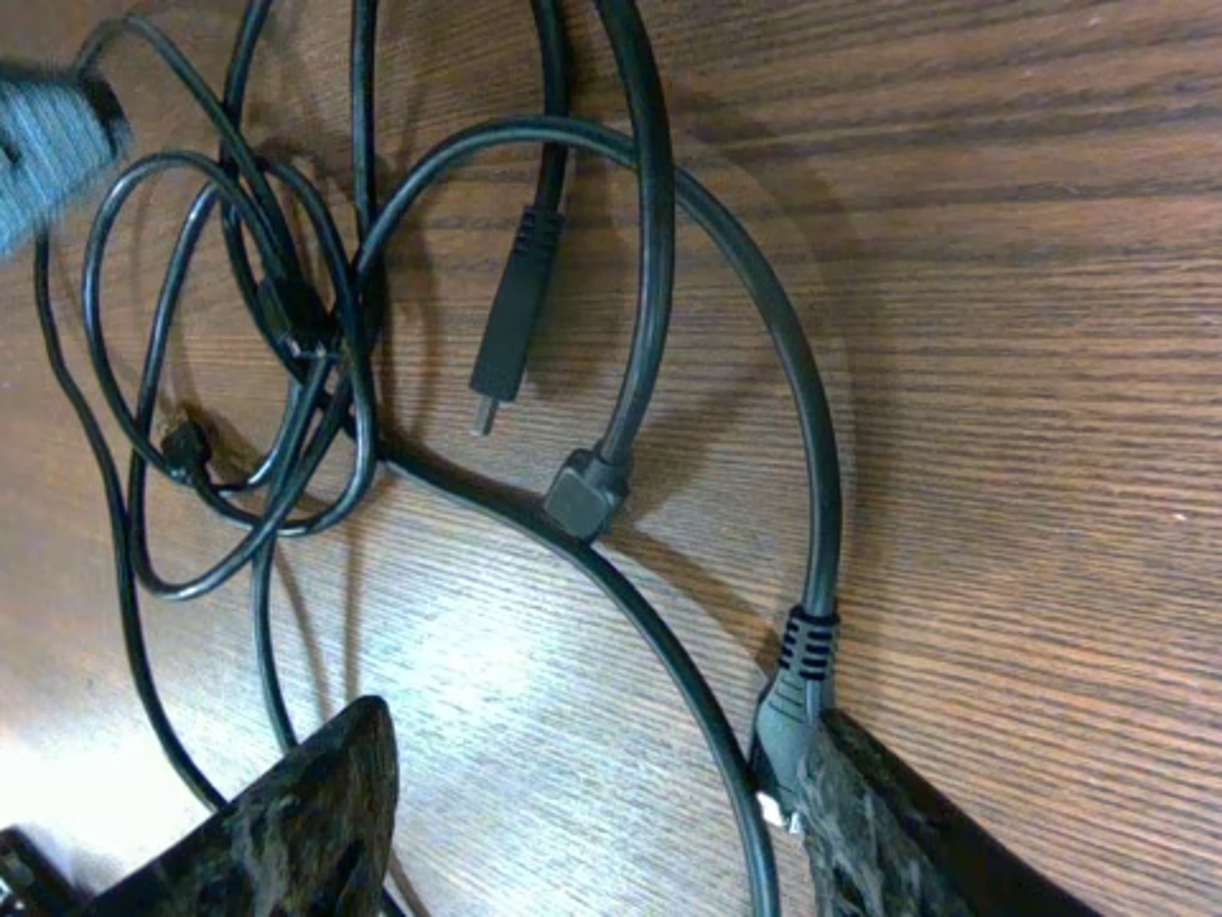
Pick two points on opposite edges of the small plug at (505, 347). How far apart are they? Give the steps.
Real size: about 5.8 cm
Edge pixels: (480, 435), (544, 212)
Size in the image = sqrt((544 - 480)^2 + (435 - 212)^2) = 232 px
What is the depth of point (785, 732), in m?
0.158
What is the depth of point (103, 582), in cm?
38.9
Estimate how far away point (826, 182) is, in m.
0.151
